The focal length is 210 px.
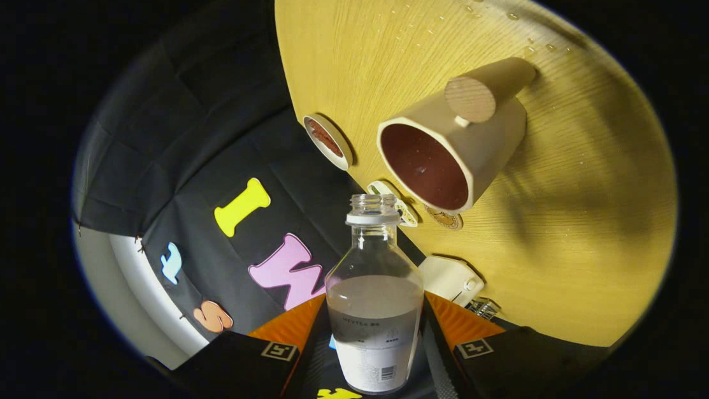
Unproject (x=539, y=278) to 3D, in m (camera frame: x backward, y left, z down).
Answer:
(-0.225, -0.313, 0.154)

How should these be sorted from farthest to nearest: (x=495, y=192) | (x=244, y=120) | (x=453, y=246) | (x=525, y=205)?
(x=244, y=120)
(x=453, y=246)
(x=495, y=192)
(x=525, y=205)

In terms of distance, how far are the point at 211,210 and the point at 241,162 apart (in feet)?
0.960

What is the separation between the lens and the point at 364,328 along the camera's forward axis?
0.086 meters

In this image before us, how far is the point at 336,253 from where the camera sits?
76.0cm

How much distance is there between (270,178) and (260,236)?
28.0 centimetres

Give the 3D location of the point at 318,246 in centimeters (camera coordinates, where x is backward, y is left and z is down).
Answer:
(-76.9, 13.9, 20.2)

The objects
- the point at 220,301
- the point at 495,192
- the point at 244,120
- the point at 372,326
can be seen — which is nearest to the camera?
the point at 372,326

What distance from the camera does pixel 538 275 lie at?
0.729 feet

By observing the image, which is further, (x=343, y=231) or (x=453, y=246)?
(x=343, y=231)

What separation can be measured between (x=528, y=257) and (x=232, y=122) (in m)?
1.213

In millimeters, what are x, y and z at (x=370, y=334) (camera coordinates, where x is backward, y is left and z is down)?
(-85, -6, 78)

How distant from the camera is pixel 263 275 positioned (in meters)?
0.742

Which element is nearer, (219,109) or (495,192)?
(495,192)

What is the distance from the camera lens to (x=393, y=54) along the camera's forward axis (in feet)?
0.590

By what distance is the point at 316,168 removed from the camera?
2.814 feet

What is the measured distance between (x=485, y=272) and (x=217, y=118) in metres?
1.216

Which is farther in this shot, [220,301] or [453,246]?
[220,301]

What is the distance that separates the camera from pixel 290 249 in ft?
2.521

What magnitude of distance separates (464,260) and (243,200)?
2.847 feet

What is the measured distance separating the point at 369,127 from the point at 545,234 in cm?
33.9

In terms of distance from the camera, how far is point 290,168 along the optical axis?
863 mm

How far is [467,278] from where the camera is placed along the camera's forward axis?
1.260 ft
